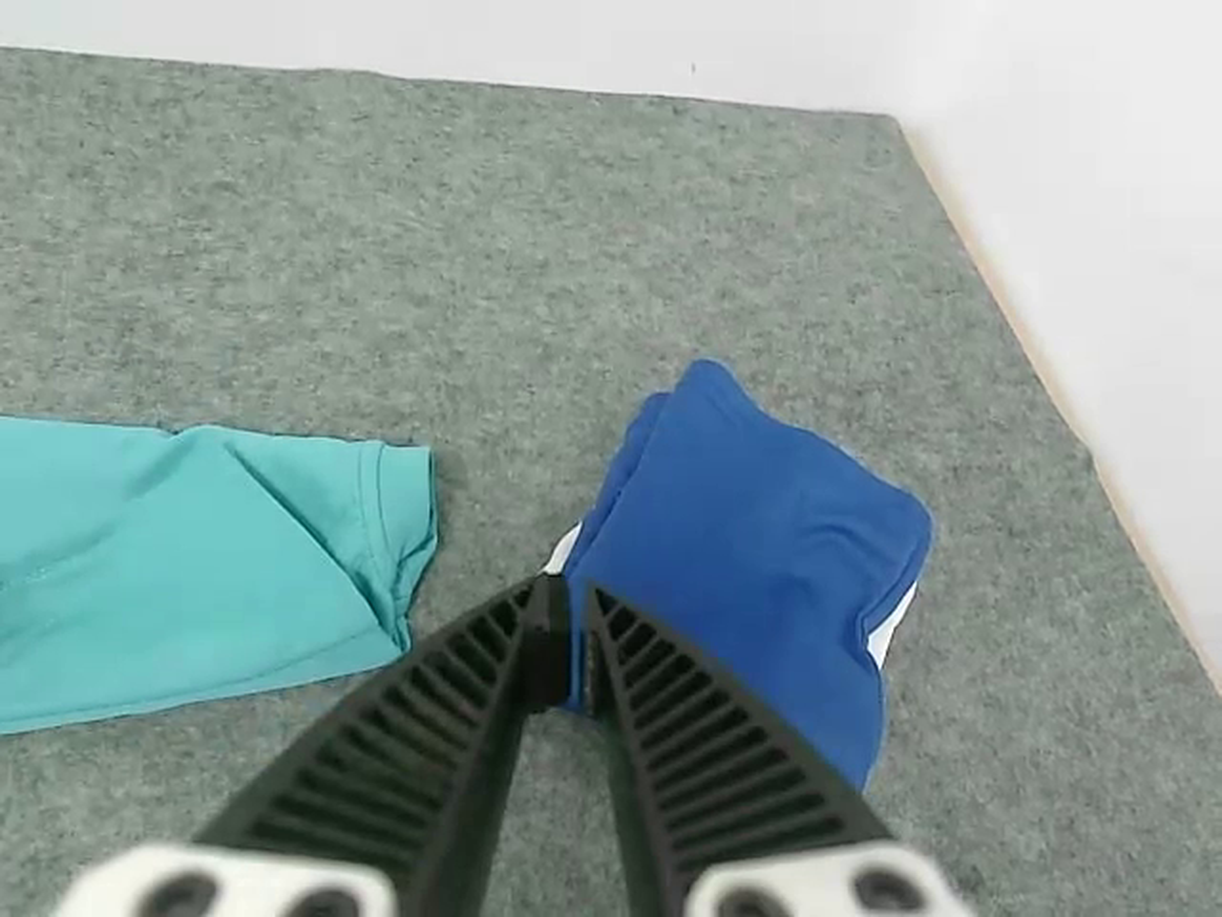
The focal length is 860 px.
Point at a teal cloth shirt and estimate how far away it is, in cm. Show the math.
Location: (201, 562)
Edges: (218, 428), (218, 696)
Size in pixels = 696 - 428 = 268 px
Real size ≈ 10.6 cm
Distance from the camera = focal length * real size / size in pixels = 860 * 10.6 / 268 = 34.0 cm
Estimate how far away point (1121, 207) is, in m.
0.502
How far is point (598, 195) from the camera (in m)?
0.520
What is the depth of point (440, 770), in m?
0.091
